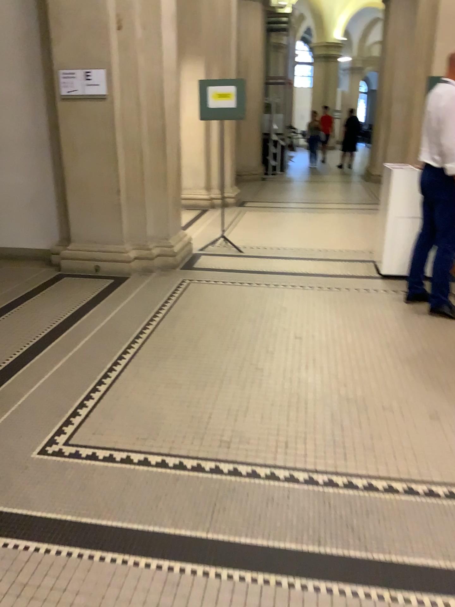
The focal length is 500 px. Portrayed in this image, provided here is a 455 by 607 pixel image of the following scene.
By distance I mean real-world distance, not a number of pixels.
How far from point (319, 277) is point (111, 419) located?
287 cm

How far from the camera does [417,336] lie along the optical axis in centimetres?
357

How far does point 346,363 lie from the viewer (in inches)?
125

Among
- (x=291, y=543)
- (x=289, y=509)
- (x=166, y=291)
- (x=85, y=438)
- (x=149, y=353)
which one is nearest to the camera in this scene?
(x=291, y=543)

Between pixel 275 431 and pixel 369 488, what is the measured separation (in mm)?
534

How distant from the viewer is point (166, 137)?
15.6 ft

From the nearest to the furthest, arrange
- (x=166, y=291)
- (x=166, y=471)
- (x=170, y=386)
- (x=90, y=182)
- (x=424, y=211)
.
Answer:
(x=166, y=471)
(x=170, y=386)
(x=424, y=211)
(x=166, y=291)
(x=90, y=182)

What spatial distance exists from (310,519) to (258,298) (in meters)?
2.52

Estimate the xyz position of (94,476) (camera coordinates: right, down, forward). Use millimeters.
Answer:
(-555, 757, 2129)

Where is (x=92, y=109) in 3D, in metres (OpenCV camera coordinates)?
(-1.19, -1.67, 4.50)

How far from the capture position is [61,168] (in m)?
4.99

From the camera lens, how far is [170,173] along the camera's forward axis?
4.89 meters

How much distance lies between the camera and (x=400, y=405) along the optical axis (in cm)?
270

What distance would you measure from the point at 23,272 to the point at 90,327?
1.64 metres

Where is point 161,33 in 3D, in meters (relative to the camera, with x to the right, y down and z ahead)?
(-0.57, -2.29, 4.38)

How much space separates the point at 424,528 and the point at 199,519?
83 centimetres

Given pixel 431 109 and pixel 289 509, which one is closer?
pixel 289 509

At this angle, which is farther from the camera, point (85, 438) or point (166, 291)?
point (166, 291)

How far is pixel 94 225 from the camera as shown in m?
4.87

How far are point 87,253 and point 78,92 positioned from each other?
1.48 meters

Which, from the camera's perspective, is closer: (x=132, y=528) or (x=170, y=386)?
(x=132, y=528)

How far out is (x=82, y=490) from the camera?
2041mm

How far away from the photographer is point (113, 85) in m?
4.48
